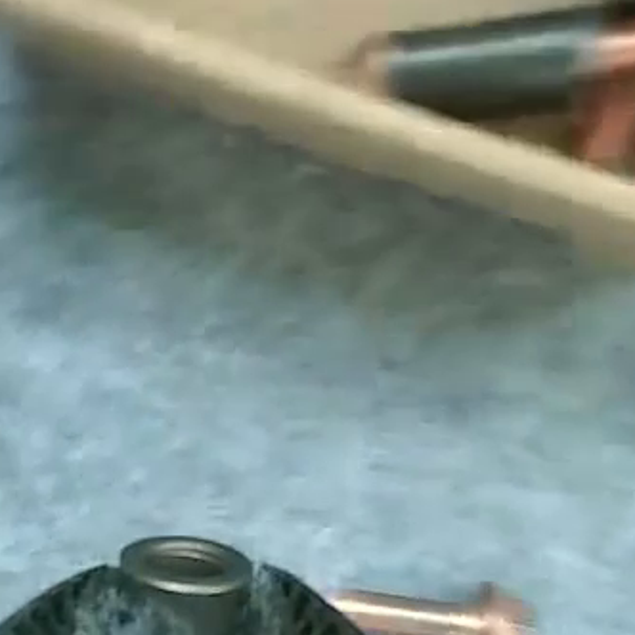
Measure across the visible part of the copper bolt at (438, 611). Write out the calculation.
Real span ≈ 4.0 cm
Edge pixels: (359, 591), (529, 634)
Apparent span = √((529 - 359)² + (634 - 591)²) = 175 px
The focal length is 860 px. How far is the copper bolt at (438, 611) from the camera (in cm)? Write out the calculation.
Distance from the camera = focal length · real span / apparent span = 860 · 4.0 / 175 = 19.7 cm
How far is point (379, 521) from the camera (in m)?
0.200
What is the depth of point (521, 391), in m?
0.190
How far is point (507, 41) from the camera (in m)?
0.156
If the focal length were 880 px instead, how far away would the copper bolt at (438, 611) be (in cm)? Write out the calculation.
Distance from the camera = focal length · real span / apparent span = 880 · 4.0 / 175 = 20.1 cm
